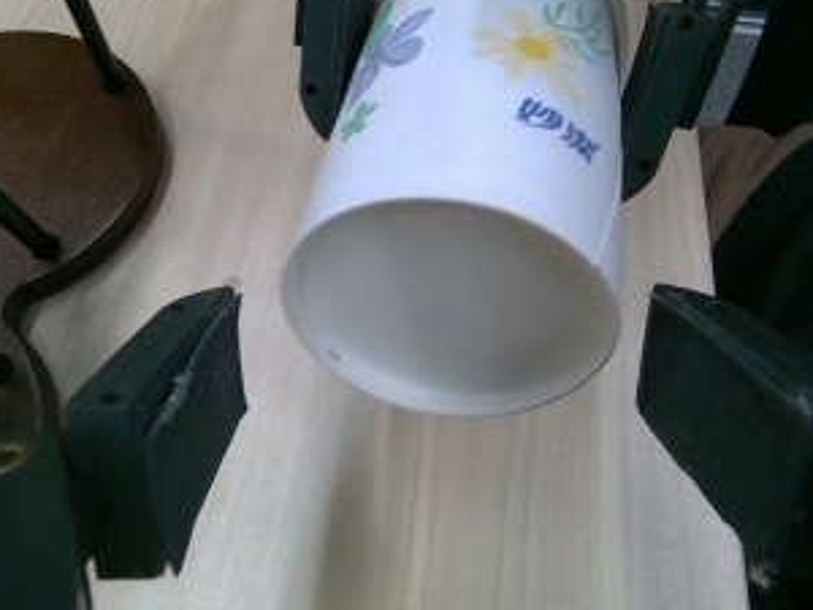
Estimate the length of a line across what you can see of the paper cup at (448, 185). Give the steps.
Physical span ≈ 4.8 cm
Edge pixels: (317, 183), (618, 188)
Span in pixels = √((618 − 317)² + (188 − 183)²) = 301 px
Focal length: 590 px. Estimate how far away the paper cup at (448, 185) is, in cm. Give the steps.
Distance = focal length × physical span ÷ span in pixels = 590 × 4.8 ÷ 301 = 9.4 cm
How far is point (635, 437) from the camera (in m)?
0.164
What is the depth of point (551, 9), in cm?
10.4
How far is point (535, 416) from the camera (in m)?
0.166
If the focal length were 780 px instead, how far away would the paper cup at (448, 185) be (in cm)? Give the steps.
Distance = focal length × physical span ÷ span in pixels = 780 × 4.8 ÷ 301 = 12.4 cm
